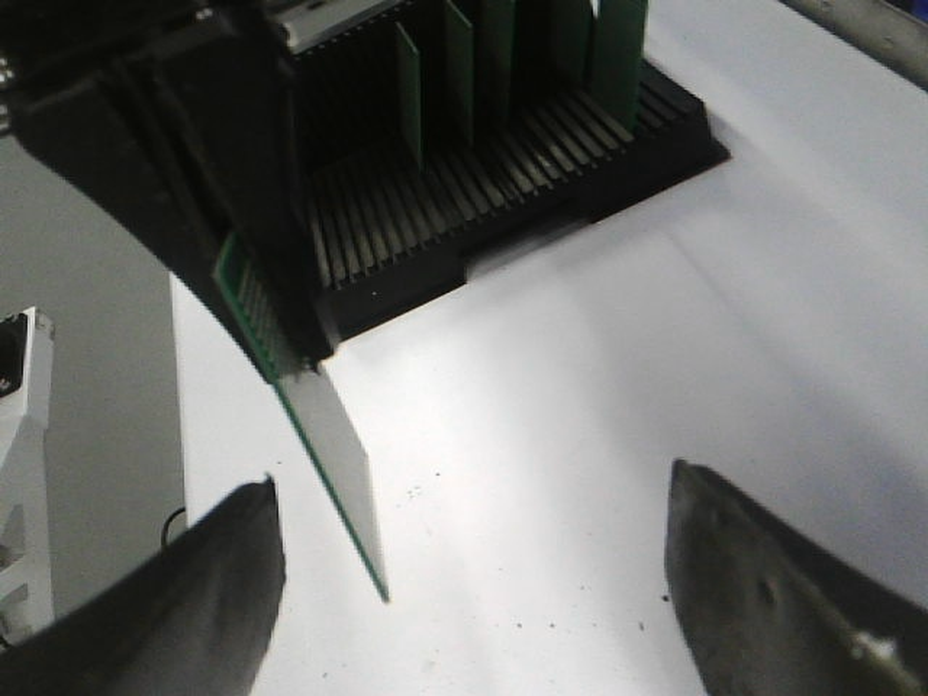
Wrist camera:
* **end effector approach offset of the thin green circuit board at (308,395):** 46 mm
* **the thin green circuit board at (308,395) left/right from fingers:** left: 37 mm
